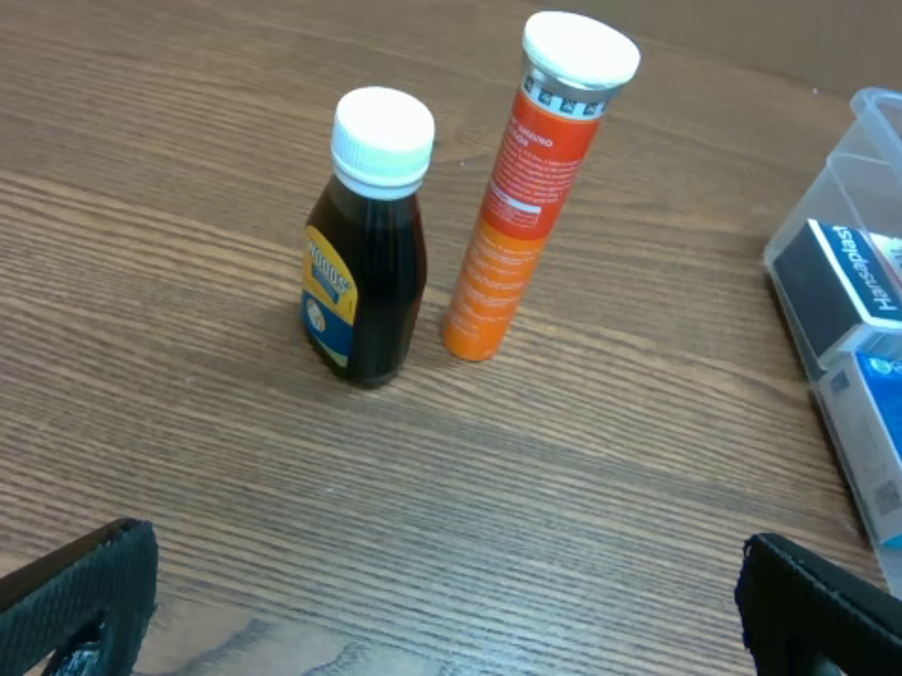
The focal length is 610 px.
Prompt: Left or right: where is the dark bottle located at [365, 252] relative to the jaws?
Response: Looks like left.

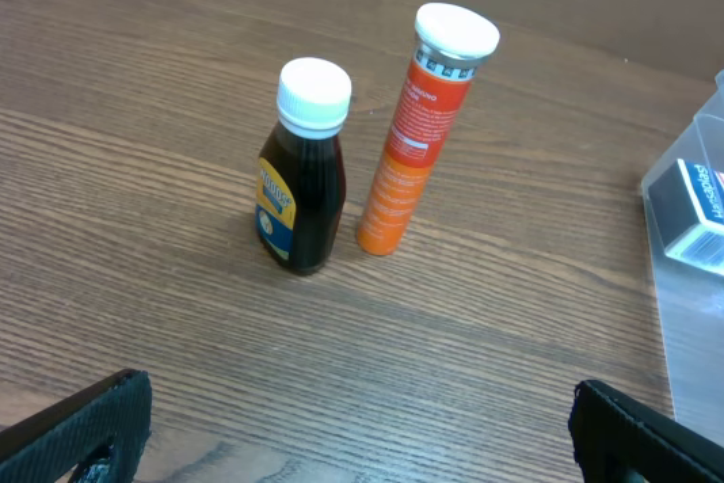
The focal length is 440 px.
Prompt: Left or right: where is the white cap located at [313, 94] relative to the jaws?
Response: Looks like left.

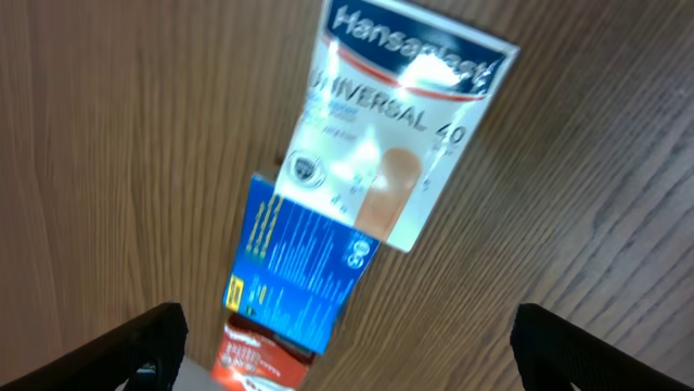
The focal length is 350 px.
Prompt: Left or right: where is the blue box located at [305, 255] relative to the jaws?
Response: Looks like left.

